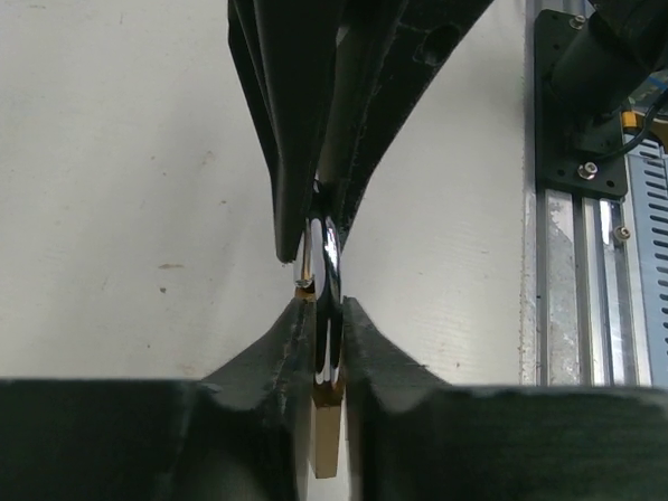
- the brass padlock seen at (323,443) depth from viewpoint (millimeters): 136
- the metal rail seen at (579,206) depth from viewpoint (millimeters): 339
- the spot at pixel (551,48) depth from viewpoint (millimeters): 394
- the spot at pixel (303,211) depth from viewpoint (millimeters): 126
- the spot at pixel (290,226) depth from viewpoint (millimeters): 130
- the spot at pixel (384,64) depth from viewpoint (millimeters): 96
